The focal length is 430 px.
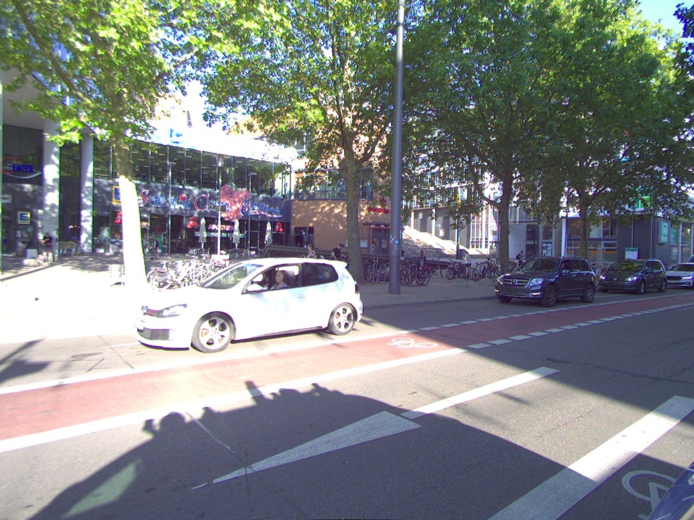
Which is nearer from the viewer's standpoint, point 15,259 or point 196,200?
point 15,259

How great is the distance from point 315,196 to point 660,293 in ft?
108

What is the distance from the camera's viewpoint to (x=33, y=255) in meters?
25.7

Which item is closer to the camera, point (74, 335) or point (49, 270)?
point (74, 335)

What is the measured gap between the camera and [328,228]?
148ft

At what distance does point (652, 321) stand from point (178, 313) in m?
10.4

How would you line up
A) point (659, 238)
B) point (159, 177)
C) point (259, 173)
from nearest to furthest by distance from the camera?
point (159, 177) < point (259, 173) < point (659, 238)

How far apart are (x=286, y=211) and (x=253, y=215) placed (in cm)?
379

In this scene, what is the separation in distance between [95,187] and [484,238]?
2174 inches

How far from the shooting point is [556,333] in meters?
8.58

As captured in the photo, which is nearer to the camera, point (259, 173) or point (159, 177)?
point (159, 177)

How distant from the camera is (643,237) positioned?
51960mm

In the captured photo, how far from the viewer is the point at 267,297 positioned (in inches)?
289

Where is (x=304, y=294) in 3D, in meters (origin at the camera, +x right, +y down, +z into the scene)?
(-0.76, 0.59, 7.79)

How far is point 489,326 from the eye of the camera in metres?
9.27

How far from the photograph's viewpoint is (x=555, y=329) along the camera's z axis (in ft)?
29.3

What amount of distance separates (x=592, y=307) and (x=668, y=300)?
487 cm

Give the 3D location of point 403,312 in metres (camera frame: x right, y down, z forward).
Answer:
(1.51, 1.35, 11.55)

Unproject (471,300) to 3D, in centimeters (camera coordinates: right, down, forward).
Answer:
(419, 133, 1445)

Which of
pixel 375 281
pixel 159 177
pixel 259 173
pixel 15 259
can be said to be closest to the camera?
pixel 375 281

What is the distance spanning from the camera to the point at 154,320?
6674 millimetres

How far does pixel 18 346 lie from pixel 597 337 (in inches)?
394

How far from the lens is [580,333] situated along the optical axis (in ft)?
28.0
